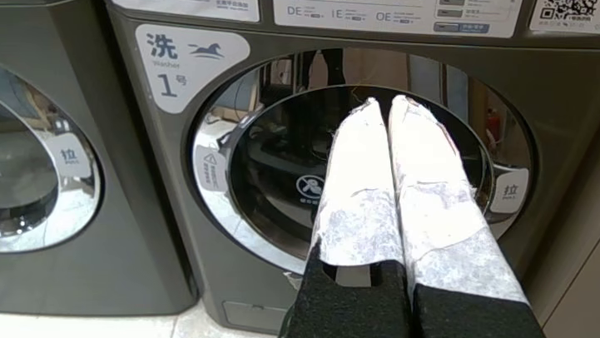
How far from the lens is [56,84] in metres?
0.803

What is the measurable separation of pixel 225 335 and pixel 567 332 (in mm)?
768

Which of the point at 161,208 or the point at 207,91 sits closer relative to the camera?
the point at 207,91

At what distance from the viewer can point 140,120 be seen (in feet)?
2.959

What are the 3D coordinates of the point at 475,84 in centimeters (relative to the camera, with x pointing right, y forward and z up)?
(22.8, 68.1, 11.0)

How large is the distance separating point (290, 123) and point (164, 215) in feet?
1.374

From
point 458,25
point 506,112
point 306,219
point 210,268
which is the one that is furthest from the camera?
point 210,268

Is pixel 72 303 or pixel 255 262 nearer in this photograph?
pixel 255 262

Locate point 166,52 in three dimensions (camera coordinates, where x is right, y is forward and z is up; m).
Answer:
(-0.171, 0.706, 0.151)

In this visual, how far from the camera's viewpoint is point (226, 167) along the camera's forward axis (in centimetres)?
85.6

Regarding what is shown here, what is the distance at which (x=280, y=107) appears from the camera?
0.755 meters

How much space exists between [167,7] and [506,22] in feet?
1.309

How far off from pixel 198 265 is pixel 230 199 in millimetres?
268

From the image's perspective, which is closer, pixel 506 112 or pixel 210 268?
pixel 506 112

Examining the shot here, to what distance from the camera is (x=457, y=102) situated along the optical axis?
0.710 m

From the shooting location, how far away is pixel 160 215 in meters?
1.071

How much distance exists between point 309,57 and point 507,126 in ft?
0.968

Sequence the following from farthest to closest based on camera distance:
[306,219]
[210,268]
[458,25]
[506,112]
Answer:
1. [210,268]
2. [306,219]
3. [506,112]
4. [458,25]

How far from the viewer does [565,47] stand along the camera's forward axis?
62.3 centimetres

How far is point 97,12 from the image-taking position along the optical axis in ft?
2.439

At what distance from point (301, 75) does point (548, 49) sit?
30.8cm

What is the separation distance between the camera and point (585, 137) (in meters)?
0.750

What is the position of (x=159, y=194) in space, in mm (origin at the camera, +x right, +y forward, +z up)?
(-259, 1033, -45)
